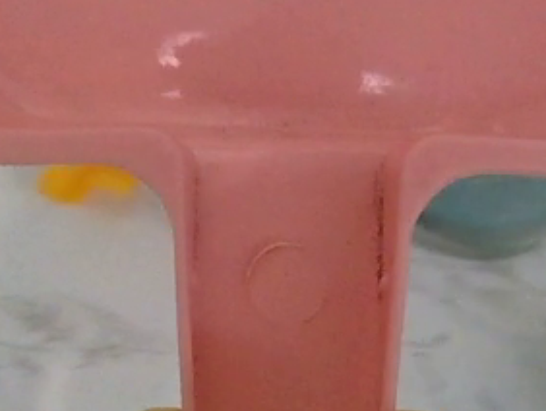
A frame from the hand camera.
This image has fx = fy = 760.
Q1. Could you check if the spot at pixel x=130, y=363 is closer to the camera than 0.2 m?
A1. Nope

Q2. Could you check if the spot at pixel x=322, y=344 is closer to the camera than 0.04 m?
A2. Nope

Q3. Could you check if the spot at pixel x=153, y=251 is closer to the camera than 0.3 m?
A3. Nope

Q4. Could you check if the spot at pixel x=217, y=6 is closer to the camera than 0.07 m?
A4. Nope

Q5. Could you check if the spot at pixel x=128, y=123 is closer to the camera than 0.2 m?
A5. Yep

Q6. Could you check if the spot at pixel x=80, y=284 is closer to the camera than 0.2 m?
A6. Nope

